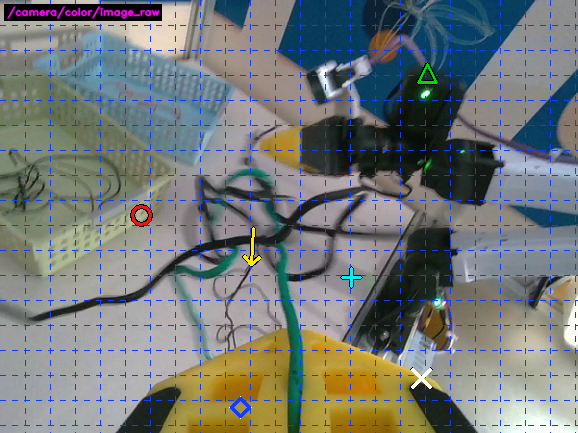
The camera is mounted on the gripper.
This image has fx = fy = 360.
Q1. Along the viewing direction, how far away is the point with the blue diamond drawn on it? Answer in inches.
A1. approx. 2.4 inches

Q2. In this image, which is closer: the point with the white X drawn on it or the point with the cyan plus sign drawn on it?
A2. the point with the white X drawn on it

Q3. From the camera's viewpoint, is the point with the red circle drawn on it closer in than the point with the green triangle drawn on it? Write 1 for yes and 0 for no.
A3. 0

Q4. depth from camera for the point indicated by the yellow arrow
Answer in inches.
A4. approx. 21.3 inches

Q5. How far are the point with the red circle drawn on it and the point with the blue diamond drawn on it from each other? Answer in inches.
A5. approx. 19.4 inches

